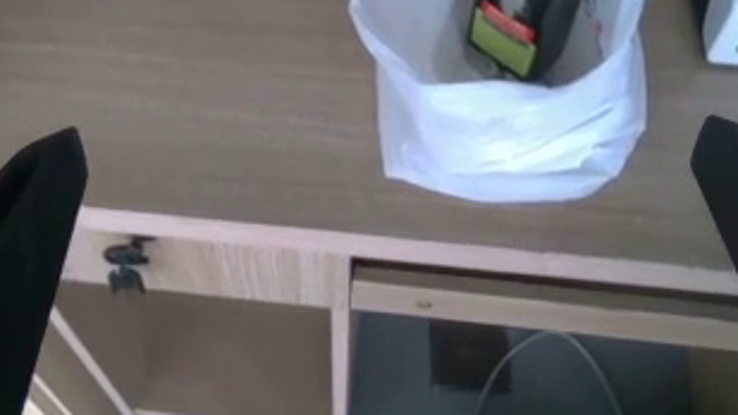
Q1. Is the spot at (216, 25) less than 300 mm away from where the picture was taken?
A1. no

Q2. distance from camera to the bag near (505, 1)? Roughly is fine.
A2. The depth is 50 cm.

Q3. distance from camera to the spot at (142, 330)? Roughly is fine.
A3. 99 cm or so.

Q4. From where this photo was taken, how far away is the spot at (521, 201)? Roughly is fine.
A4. That's 49 cm.

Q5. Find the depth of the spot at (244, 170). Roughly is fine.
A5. 49 cm from the camera.

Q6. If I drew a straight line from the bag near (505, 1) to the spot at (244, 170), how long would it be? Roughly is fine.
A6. It comes to 19 cm.

